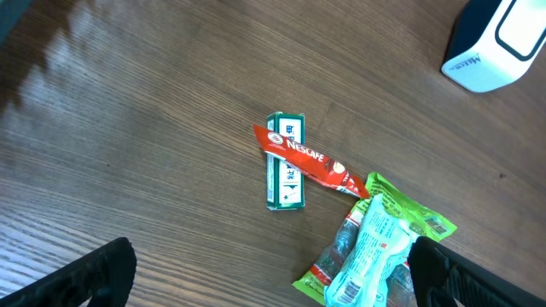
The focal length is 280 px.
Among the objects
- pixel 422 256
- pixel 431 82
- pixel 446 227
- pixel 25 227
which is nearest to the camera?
pixel 422 256

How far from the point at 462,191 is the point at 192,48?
1.319 feet

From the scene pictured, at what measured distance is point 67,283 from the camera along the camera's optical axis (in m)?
0.065

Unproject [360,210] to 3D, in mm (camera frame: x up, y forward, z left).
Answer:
(-63, 311, -97)

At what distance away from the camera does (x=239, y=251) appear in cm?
28.4

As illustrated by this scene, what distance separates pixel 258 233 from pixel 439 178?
0.263 m

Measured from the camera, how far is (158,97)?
0.264m

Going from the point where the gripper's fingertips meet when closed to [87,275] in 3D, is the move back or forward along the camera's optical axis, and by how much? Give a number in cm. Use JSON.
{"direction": "back", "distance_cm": 2.3}

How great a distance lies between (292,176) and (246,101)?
0.092 metres

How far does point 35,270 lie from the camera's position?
228mm

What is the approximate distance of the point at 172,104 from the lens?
0.268 meters

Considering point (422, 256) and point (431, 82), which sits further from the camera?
point (431, 82)

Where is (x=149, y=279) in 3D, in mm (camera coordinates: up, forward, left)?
(-116, 256, 116)

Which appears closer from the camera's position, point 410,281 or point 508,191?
point 410,281

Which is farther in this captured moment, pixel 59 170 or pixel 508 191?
pixel 508 191

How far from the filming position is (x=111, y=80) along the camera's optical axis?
0.823 ft

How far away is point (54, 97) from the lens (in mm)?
236

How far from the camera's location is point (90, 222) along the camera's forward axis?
0.793 ft

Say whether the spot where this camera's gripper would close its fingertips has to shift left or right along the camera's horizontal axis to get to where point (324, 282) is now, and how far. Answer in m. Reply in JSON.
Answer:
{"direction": "right", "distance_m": 0.055}

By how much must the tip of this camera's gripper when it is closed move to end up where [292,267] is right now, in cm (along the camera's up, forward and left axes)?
(-9.0, 20.7, -2.1)

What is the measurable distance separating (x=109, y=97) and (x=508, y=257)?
57.4 centimetres

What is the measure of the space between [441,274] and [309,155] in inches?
8.01

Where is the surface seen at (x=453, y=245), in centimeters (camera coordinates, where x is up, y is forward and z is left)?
(-12.7, 38.2, -25.0)

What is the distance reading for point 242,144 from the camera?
28.9 cm

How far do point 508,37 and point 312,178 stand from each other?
300mm

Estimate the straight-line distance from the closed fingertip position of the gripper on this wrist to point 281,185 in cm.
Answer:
17.5

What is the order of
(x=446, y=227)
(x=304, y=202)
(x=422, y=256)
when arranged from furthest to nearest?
(x=446, y=227) > (x=304, y=202) > (x=422, y=256)
